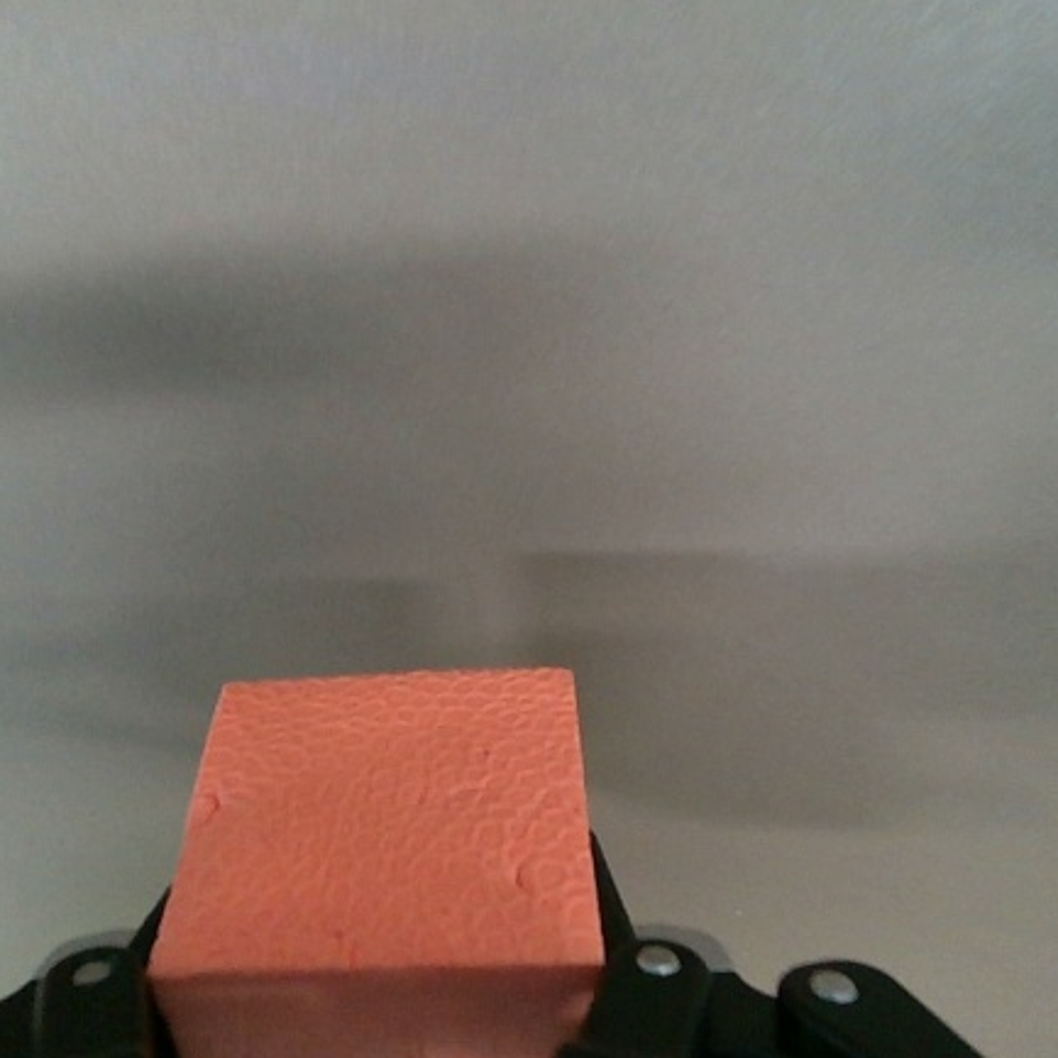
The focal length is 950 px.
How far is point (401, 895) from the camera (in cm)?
12.0
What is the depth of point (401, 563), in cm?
23.0
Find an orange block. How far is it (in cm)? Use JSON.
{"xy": [377, 939], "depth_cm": 11.5}
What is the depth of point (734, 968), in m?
0.255
